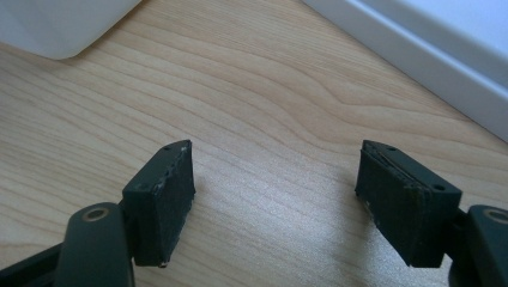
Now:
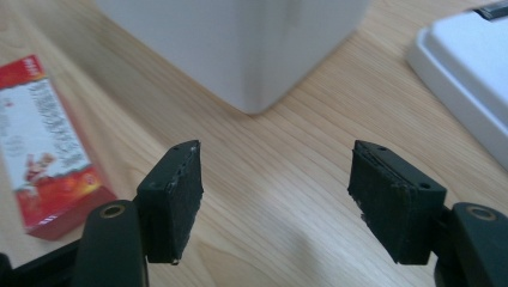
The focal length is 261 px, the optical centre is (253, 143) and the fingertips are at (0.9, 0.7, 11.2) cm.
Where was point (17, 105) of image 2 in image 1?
out of view
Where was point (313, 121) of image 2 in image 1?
[156, 53]
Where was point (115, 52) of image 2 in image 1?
out of view
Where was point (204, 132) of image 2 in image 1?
[3, 96]
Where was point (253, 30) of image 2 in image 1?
out of view
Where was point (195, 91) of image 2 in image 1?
out of view
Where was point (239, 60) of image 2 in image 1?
out of view
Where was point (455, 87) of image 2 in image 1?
out of view
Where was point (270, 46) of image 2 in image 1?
out of view
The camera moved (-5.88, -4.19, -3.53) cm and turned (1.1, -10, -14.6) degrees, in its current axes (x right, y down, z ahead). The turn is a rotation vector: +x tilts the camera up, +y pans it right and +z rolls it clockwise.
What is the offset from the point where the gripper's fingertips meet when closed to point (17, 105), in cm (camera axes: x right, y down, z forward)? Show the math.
In image 1: out of view, so can't triangulate
Depth ≈ 17.2 cm
Right of the camera = (x - centre x) × depth / focal length = (17 - 253) × 17.2 / 261 = -15.6 cm
Down from the camera = (y - centre y) × depth / focal length = (105 - 143) × 17.2 / 261 = -2.5 cm
Offset = (right, down, depth) - fingertips = (-15.6, -2.5, 17.2) - (0.9, 0.7, 11.2) = (-16.5, -3.2, 6.0) cm
Between the fingers? no
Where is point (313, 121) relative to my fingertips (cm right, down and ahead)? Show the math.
In image 1: (156, 53)
Lens distortion: small
Without the rotation = (156, 53) rotated by (-1.1, 10, 14.6) degrees = (229, 47)
Shift in x = 229 - 313 = -84 px
Pixels from centre = 229 - 253 = -24 px
Depth = (focal length × move right - pixels from centre × move ahead) / shift = (261 × (-5.88) - (-24) × (-3.53)) / (-84) = (-1534.68 - 84.72) / (-84) = -1619.4 / (-84) = 19.3 cm
Right of the camera = (x - centre x) × depth / focal length = (313 - 253) × 19.3 / 261 = 4.4 cm
Down from the camera = (y - centre y) × depth / focal length = (121 - 143) × 19.3 / 261 = -1.6 cm
Offset = (right, down, depth) - fingertips = (4.4, -1.6, 19.3) - (0.9, 0.7, 11.2) = (3.5, -2.3, 8.1) cm
Between the fingers? no
